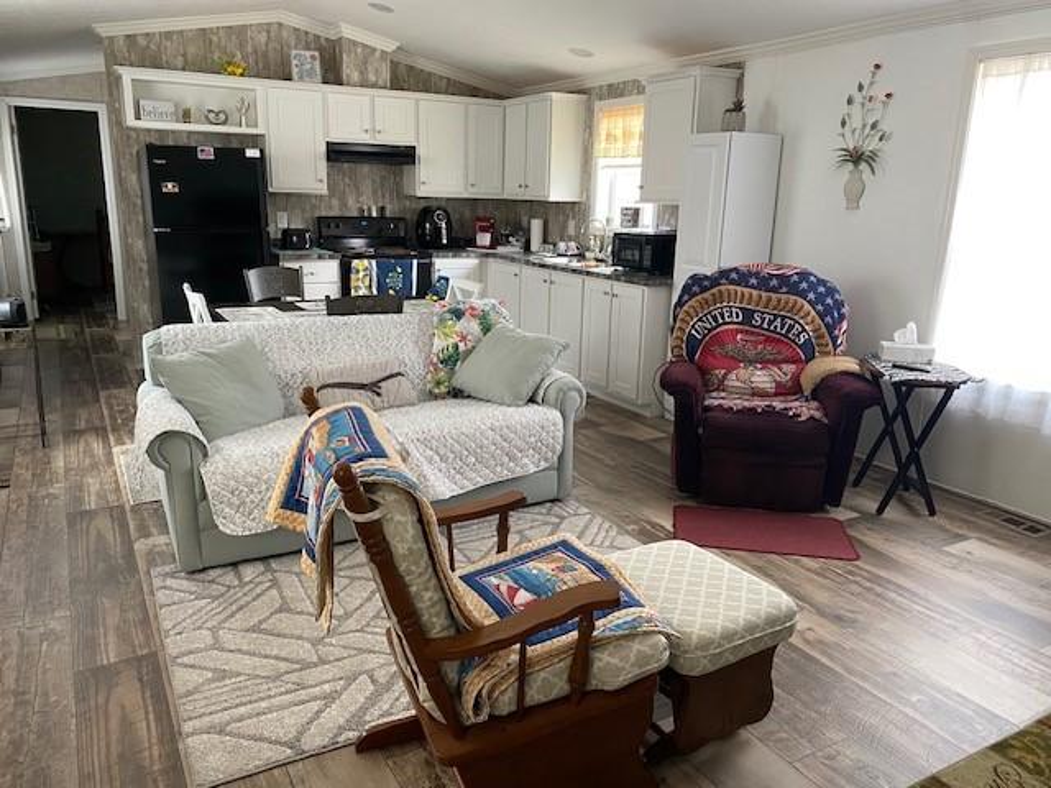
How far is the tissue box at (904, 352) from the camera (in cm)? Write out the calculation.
Edge pixels: (879, 351), (935, 354)
Actual span ≈ 26.9 cm
Apparent span = √((935 - 879)² + (354 - 351)²) = 56 px
Focal length ≈ 800 px
Depth = focal length × actual span / apparent span = 800 × 26.9 / 56 = 384.3 cm
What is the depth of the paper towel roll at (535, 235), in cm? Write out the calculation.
Edge pixels: (537, 217), (536, 252)
Actual span ≈ 31.4 cm
Apparent span = √((537 - 536)² + (252 - 217)²) = 35 px
Depth = focal length × actual span / apparent span = 800 × 31.4 / 35 = 717.7 cm
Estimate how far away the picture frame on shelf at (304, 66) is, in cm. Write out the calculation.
Edge pixels: (305, 50), (305, 83)
Actual span ≈ 27.3 cm
Apparent span = 83 - 50 = 33 px
Depth = focal length × actual span / apparent span = 800 × 27.3 / 33 = 661.8 cm
